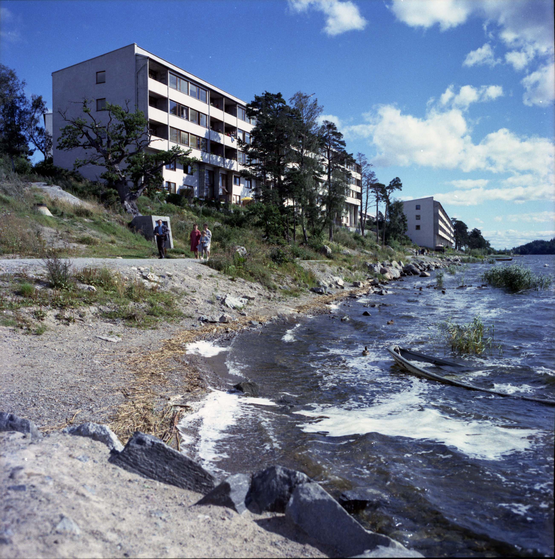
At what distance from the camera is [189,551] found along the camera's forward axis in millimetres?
2766

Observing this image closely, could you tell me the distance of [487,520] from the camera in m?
3.75

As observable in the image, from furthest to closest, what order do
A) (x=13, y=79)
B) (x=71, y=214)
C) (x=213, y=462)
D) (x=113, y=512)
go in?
(x=13, y=79) → (x=71, y=214) → (x=213, y=462) → (x=113, y=512)

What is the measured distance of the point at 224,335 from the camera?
1138 cm

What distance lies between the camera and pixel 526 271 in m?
27.0

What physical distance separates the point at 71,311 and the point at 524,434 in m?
9.82

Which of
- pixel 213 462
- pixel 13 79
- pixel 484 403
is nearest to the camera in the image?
pixel 213 462

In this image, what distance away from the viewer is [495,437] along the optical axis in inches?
221

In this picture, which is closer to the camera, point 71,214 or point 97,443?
point 97,443

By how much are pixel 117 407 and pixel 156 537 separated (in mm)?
3093

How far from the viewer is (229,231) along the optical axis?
1020 inches

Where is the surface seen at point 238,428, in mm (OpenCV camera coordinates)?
(-544, 2090, 5578)

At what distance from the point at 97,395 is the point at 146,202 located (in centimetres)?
3139

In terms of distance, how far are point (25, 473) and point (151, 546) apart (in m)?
1.22

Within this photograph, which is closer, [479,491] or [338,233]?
[479,491]

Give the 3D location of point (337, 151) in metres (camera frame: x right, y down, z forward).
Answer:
(7.64, -16.19, 50.41)

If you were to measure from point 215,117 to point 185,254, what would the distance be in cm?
3129

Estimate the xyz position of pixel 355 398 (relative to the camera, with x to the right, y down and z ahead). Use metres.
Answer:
(1.43, 2.17, 7.26)

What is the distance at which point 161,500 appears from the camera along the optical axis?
11.1 feet

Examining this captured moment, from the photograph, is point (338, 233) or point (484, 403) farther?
point (338, 233)

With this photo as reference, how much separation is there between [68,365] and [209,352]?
10.6ft

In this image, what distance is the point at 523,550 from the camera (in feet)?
10.8

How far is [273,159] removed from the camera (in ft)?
124
